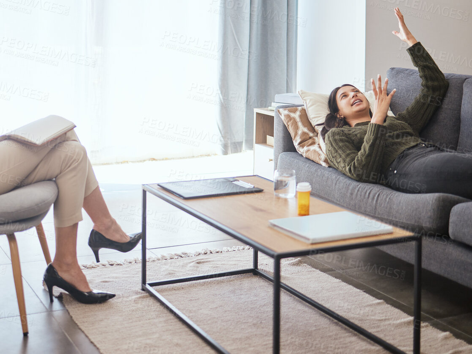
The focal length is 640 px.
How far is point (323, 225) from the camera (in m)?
1.75
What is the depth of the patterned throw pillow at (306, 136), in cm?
309.4
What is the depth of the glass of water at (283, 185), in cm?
217.6
